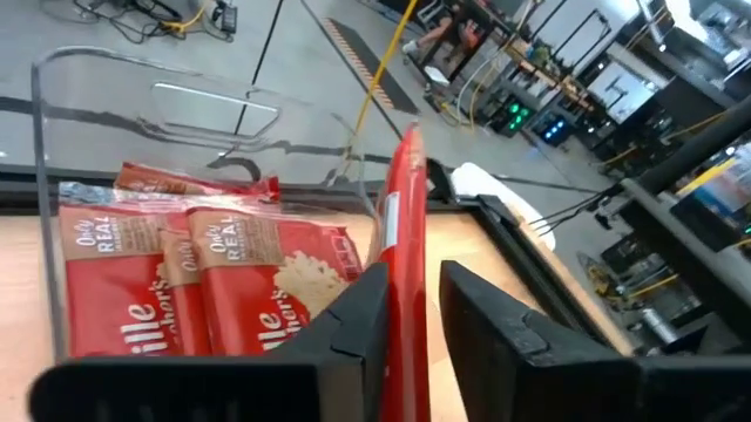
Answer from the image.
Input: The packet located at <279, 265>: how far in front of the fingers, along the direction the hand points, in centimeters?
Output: 7.0
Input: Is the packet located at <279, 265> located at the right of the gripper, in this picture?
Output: No
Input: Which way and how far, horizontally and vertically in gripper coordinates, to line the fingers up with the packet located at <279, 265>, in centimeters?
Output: left: 5.9; down: 3.2
